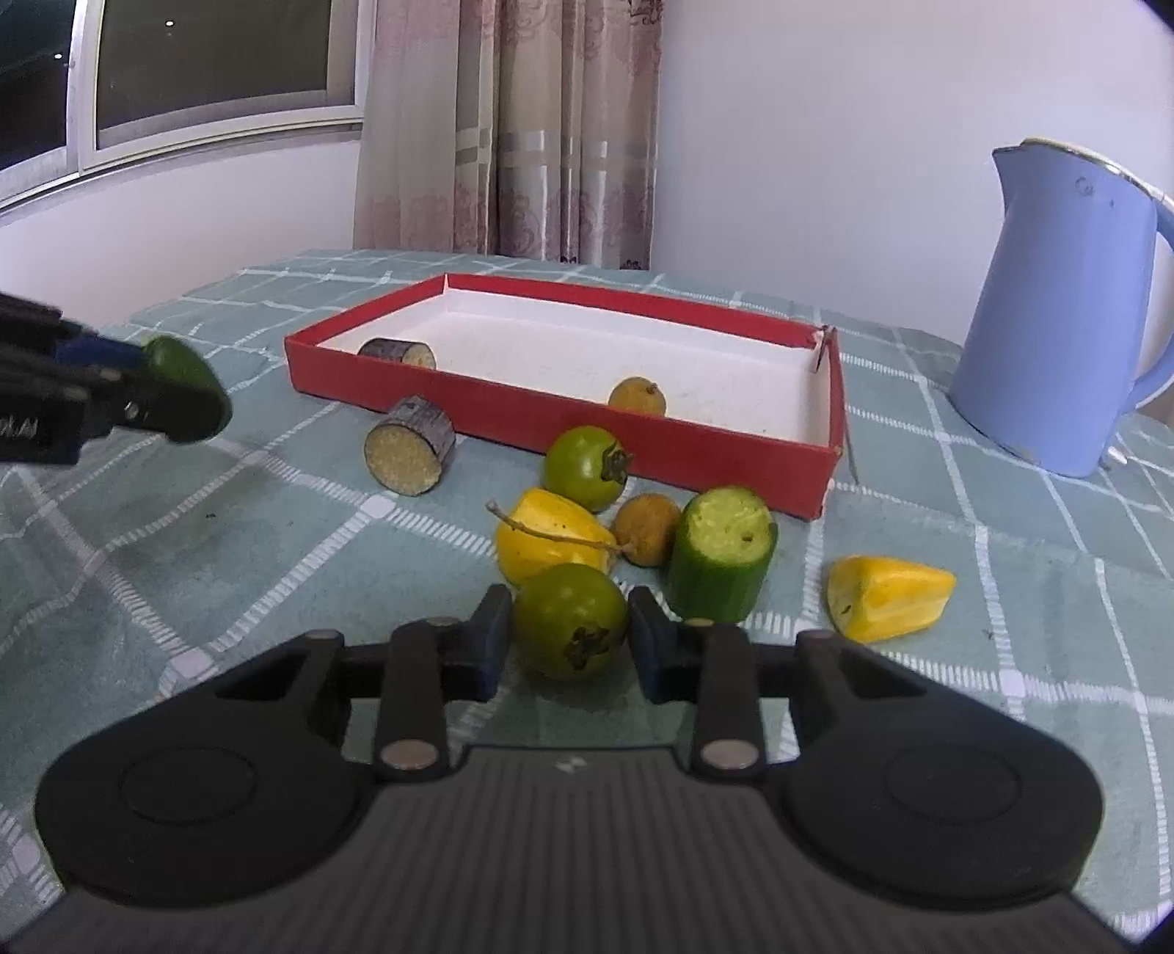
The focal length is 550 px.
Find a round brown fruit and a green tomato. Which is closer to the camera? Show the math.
Round brown fruit: pixel (646, 521), depth: about 19.2 cm
Green tomato: pixel (569, 610), depth: about 12.9 cm
Comparison: 12.9 < 19.2
Answer: green tomato
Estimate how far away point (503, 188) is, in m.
0.92
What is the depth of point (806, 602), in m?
0.18
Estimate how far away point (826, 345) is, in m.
0.34
